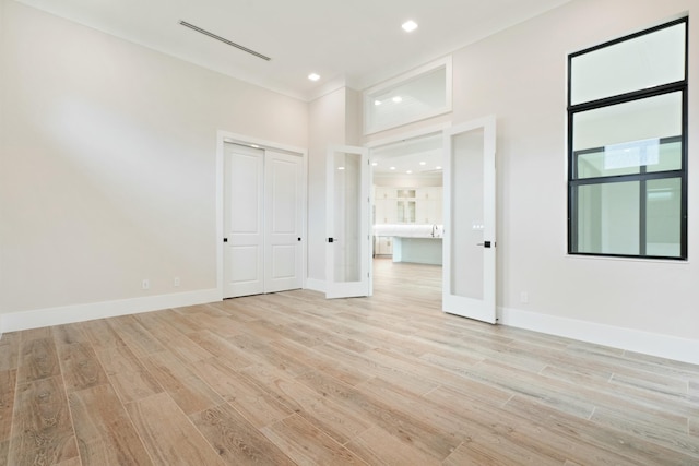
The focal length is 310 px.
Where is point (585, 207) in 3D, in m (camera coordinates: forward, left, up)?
(3.23, -2.42, 0.26)

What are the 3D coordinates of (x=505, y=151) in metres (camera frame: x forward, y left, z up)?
(3.68, -1.82, 0.96)

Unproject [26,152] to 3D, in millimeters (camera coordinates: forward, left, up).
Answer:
(3318, 3403, 852)

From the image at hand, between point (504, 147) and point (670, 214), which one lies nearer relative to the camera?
point (670, 214)

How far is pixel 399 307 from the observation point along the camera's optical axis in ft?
14.5

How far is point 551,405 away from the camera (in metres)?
1.95

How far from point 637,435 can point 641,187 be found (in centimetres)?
229

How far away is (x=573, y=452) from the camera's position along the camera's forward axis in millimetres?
1526

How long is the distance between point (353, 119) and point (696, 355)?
4.90 meters

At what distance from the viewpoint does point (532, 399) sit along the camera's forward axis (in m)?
2.01

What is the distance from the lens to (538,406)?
1.93 meters

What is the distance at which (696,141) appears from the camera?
2590 millimetres

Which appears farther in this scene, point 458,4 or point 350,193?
point 350,193

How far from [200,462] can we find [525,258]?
11.3 ft

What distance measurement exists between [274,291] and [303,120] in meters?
3.16

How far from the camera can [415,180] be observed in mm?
12469

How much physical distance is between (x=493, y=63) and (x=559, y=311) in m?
2.94

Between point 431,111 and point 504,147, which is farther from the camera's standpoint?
point 431,111

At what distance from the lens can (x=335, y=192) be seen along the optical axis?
5.21m

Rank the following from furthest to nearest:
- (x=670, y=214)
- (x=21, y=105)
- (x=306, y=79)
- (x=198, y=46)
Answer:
(x=306, y=79), (x=198, y=46), (x=21, y=105), (x=670, y=214)

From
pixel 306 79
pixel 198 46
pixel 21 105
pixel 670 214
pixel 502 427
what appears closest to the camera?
pixel 502 427

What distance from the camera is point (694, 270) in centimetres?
259

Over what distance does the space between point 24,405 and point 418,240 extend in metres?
8.82
